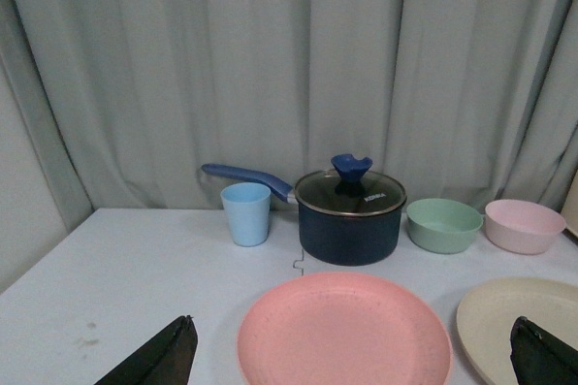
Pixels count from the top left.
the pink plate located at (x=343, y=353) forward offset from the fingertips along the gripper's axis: 0.231 m.
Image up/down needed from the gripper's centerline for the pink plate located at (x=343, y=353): Down.
